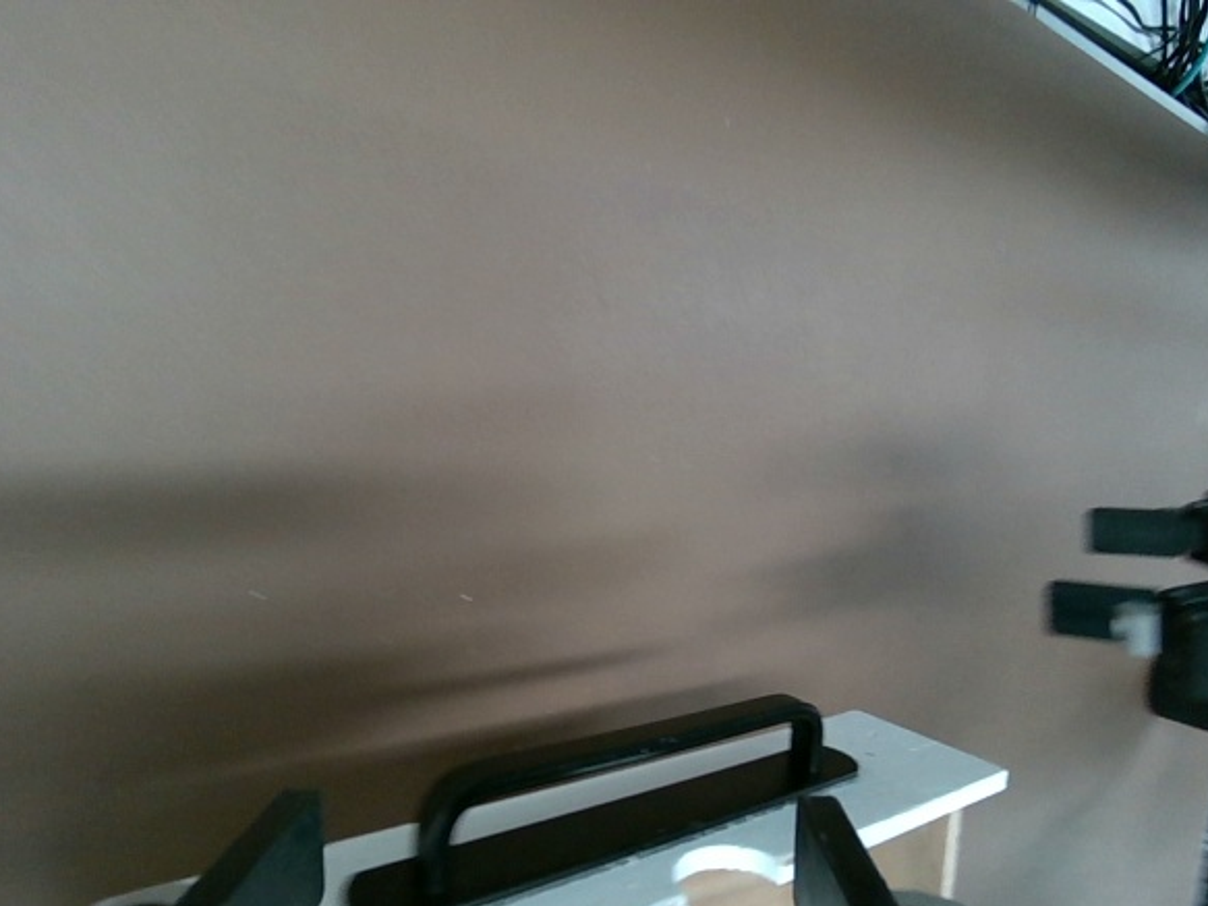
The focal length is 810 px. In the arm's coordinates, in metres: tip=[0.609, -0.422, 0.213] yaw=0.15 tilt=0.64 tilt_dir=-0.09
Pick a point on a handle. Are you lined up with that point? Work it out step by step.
Handle: pixel (626, 801)
Spot straight below the gripper: (284, 567)
Error right in the picture ~ 0.082 m
Error up in the picture ~ -0.078 m
Picture right, in the arm's axes = (cos(yaw), sin(yaw)) = (cos(0.15), sin(0.15)) = (0.989, 0.149)
Picture up, in the arm's axes = (-sin(yaw), cos(yaw)) = (-0.149, 0.989)
Move = error right * picture right + error up * picture up = 0.082 * (0.989, 0.149) + (-0.078) * (-0.149, 0.989) = (0.093, -0.065) m
New position = tip + move = (0.609, -0.422) + (0.093, -0.065) = (0.702, -0.487) m
Distance to move = sqrt(0.093**2 + (-0.065)**2) = 0.113 m
Lined up (within 0.02 m)? 0.113 >= 0.02, so no
